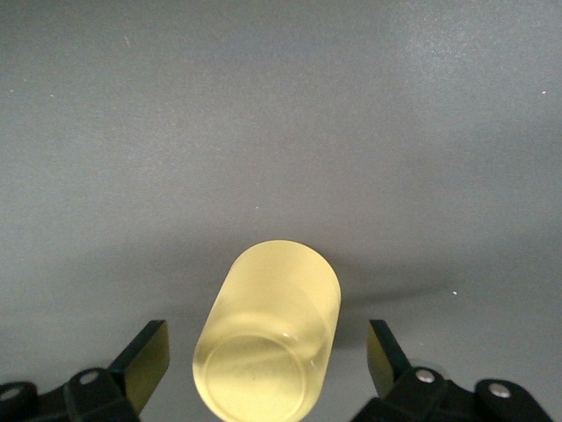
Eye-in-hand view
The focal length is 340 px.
Q1. What's the depth to pixel (285, 178)? No need to be exact. Reply in plain English.
A1. That's 8 inches.

Q2. In terms of depth, which comes first from the camera: pixel (104, 189) or the yellow cup? Reply in plain English. It may not be in the frame, in which case answer "skip".
A2. The yellow cup is closer.

Q3. What's the camera's distance to pixel (73, 68)? No need to be exact. Reply in plain English.
A3. That's 8 inches.

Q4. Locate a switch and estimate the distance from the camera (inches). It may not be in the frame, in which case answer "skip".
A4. skip

